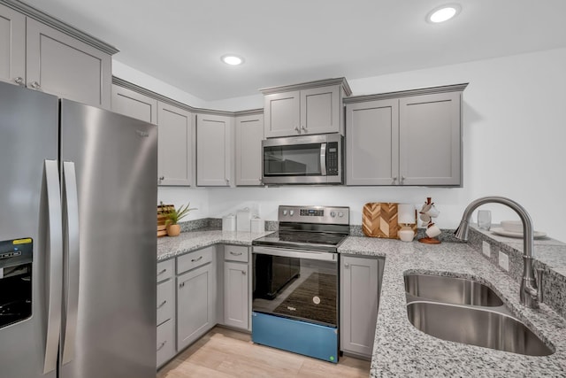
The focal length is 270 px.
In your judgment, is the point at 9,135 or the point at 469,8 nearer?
the point at 9,135

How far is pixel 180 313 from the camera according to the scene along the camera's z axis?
7.20 feet

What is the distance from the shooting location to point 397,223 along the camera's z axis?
8.25ft

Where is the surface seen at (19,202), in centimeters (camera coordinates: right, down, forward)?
(-106, 5, 109)

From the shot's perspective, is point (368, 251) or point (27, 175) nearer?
point (27, 175)

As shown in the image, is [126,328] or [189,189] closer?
[126,328]

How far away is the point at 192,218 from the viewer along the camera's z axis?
10.3ft

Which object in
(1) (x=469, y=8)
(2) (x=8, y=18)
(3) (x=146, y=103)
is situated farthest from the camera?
(3) (x=146, y=103)

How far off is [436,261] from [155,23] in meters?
2.44

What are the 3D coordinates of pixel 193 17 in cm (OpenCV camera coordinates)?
(-58, -111, 175)

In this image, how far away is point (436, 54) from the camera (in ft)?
7.39

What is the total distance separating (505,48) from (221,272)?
307cm

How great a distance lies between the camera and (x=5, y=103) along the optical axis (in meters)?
1.05

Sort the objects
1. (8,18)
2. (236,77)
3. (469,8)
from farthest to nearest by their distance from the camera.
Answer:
1. (236,77)
2. (469,8)
3. (8,18)

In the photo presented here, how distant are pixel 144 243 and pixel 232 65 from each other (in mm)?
1680

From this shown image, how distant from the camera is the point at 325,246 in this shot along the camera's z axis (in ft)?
7.26

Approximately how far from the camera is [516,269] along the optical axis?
4.46 ft

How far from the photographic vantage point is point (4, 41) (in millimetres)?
1324

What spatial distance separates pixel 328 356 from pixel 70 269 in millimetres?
1895

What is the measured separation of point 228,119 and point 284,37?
1.17 metres

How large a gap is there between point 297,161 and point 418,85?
1.34 metres

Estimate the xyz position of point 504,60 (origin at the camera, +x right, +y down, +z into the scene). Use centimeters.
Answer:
(188, -109, 230)

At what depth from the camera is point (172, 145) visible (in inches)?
100
